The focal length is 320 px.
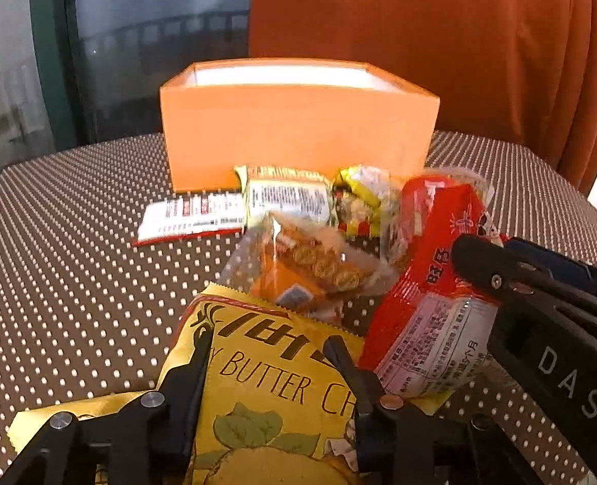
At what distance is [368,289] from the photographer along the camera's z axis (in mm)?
225

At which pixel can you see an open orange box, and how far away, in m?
[298,135], 0.303 m

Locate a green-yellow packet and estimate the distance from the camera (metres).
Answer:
(288, 197), 0.288 metres

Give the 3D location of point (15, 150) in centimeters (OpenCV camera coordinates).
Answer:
(-71.1, -24.7, 53.2)

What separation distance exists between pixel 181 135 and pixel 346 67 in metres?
0.320

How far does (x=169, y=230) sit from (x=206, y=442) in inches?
9.73

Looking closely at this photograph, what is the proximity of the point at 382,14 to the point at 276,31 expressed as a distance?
202 millimetres

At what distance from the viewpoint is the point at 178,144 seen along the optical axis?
29.8 centimetres

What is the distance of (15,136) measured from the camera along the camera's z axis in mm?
507

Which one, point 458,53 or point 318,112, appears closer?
point 318,112

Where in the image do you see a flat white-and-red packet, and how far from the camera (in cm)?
(191,217), 30.4 cm

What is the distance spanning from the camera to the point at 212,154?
12.18 inches

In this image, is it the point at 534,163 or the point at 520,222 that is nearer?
the point at 520,222

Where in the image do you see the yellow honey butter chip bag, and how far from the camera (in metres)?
[268,421], 0.083 metres

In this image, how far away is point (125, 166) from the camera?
15.58 inches

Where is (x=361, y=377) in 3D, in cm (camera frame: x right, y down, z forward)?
(2.1, 4.4, 9.5)

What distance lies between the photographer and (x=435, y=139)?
0.557 metres

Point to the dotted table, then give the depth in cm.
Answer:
(38,289), 22.2 cm

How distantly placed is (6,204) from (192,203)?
324 mm

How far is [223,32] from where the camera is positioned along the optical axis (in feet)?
1.807

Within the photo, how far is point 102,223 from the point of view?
0.300 m

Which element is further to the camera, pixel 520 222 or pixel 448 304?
pixel 520 222
